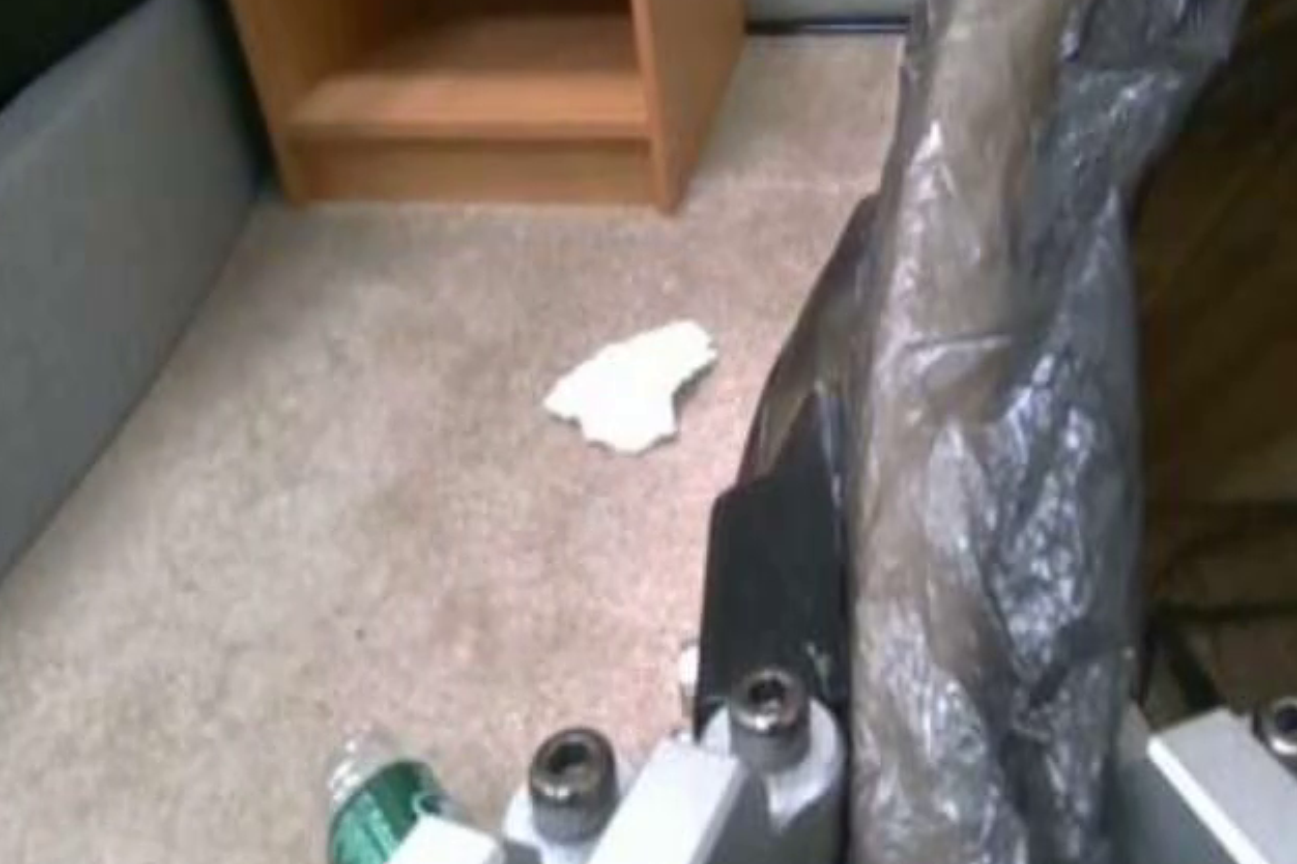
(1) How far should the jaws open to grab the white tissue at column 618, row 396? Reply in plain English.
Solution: It measures about 0.079 meters.
